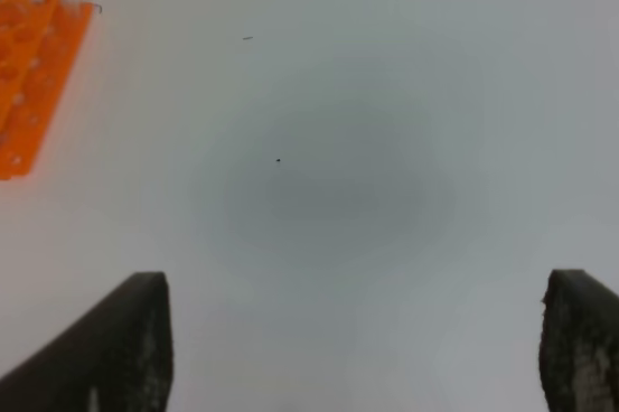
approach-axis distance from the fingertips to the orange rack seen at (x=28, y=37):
0.370 m
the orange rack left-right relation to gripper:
left
